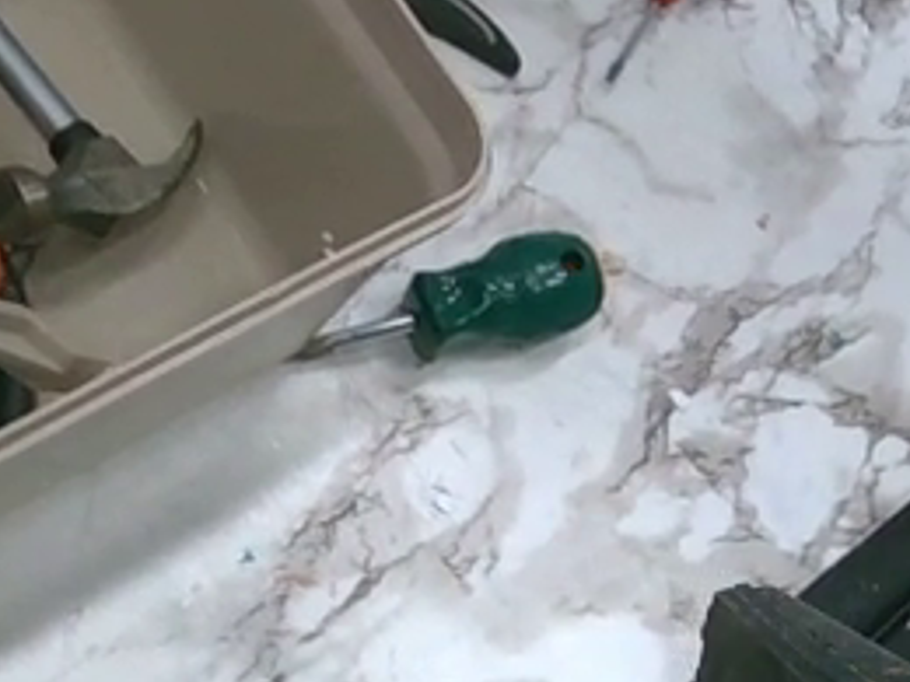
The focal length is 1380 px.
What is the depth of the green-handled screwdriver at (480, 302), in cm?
41.6
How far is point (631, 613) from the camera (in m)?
0.415
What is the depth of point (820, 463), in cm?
45.6
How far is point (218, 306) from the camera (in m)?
0.401
